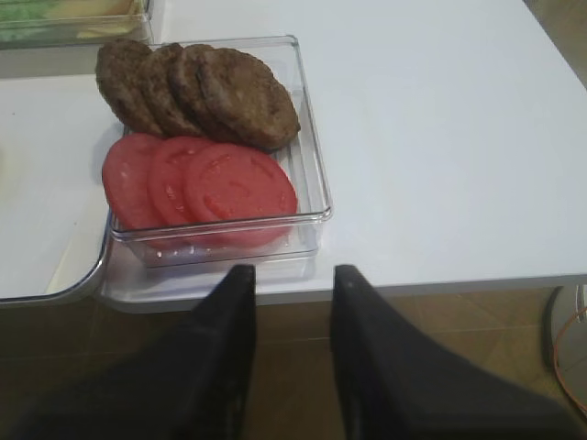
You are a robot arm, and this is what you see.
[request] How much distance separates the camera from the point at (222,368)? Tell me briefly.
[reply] Roughly 0.073 m.
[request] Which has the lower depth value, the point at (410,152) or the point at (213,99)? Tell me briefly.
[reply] Closer: the point at (213,99)
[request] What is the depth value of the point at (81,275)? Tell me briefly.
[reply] Somewhere near 0.294 m.
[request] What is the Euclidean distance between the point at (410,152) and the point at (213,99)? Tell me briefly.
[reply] Best guess: 0.164 m.
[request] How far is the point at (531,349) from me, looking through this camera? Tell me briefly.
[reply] About 1.102 m.
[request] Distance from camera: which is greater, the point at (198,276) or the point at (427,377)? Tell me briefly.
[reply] The point at (198,276) is deeper.
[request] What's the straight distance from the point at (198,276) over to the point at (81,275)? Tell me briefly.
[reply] About 0.076 m, straight-line.
